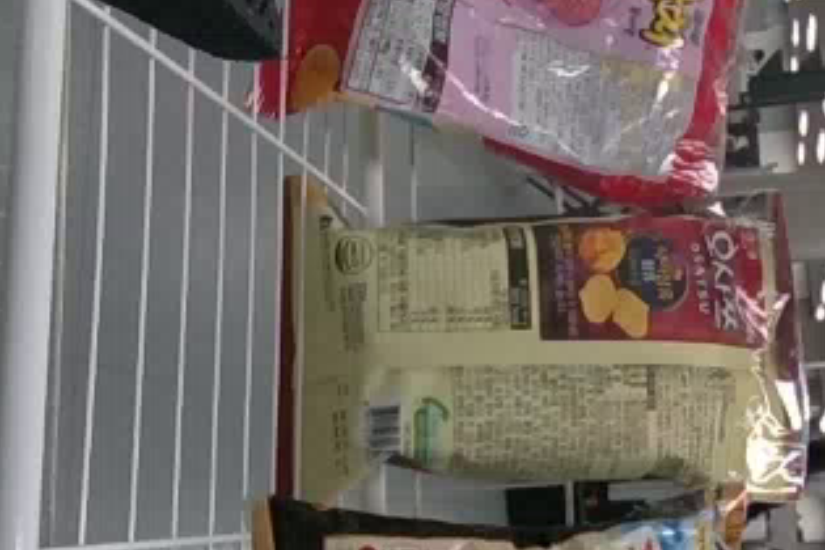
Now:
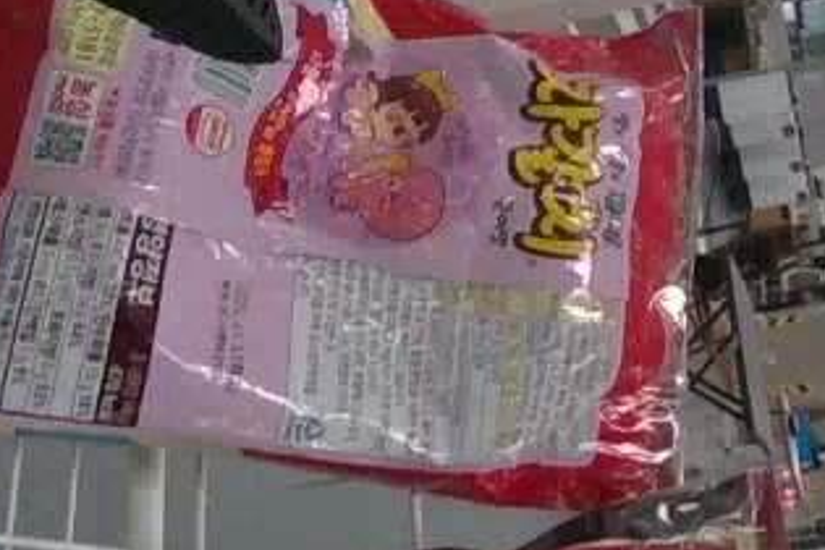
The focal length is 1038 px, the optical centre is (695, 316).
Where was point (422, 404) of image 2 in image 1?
[578, 127]
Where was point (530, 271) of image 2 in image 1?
[646, 53]
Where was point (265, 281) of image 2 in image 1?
[498, 39]
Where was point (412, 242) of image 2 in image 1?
[578, 26]
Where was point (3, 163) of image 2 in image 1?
out of view
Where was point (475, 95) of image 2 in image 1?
out of view
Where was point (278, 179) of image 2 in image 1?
out of view
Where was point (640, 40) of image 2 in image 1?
out of view
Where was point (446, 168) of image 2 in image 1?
out of view
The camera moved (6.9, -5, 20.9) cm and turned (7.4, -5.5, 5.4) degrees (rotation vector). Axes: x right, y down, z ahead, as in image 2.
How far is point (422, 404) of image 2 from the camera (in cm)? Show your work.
In image 1: (578, 127)
Lens distortion: small
With the camera's turn undone = (578, 127) rotated by (-7.4, 5.5, -5.4) degrees = (668, 271)
Shift in x = 668 − 422 = 246 px
Pixels from centre = 668 − 695 = -27 px
Depth = (focal length × move right − pixels from centre × move ahead) ÷ shift = (1038 × 6.9 − (-27) × 20.9) ÷ 246 = (7162.2 − (-564.3)) ÷ 246 = 7726.5 ÷ 246 = 31.4 cm
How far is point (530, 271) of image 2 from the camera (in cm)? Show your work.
In image 1: (646, 53)
Lens distortion: small
With the camera's turn undone = (646, 53) rotated by (-7.4, 5.5, -5.4) degrees = (728, 193)
Shift in x = 728 − 530 = 198 px
Pixels from centre = 728 − 695 = 33 px
Depth = (focal length × move right − pixels from centre × move ahead) ÷ shift = (1038 × 6.9 − 33 × 20.9) ÷ 198 = (7162.2 − 689.7) ÷ 198 = 6472.5 ÷ 198 = 32.7 cm
